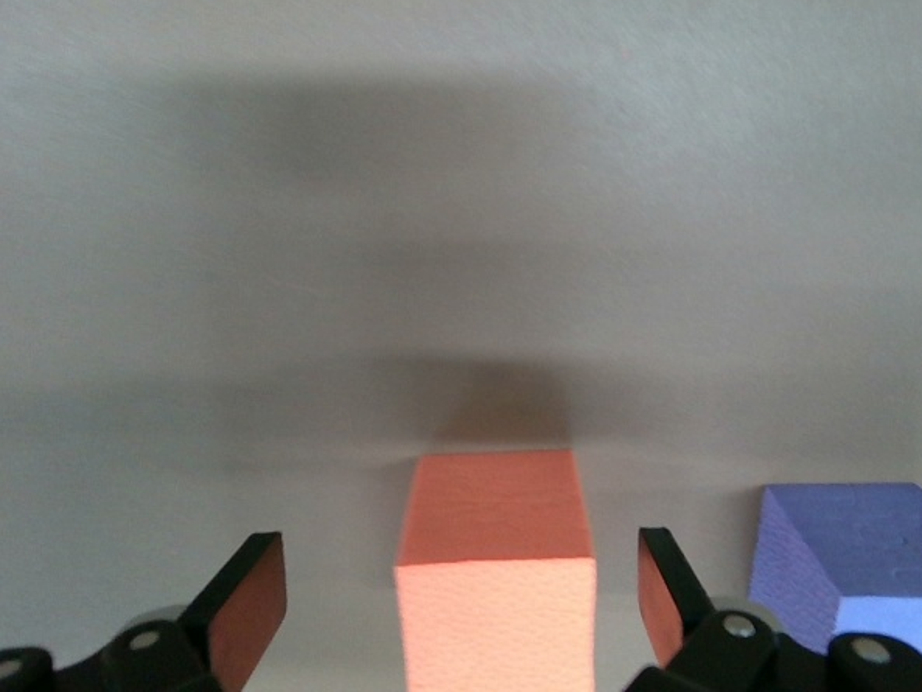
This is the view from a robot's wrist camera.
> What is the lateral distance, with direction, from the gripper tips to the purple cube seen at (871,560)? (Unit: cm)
13.6 cm to the right
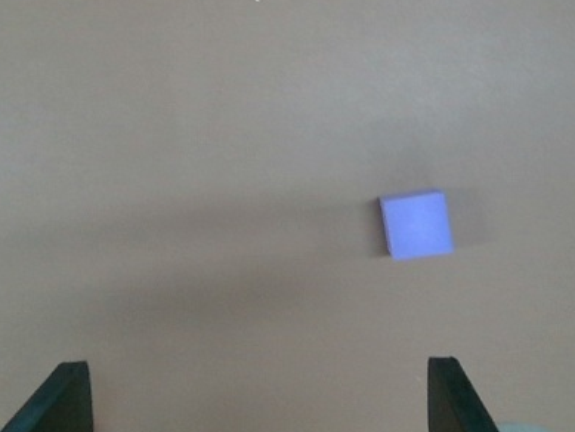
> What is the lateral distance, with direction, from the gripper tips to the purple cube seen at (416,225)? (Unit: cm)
13.1 cm to the right
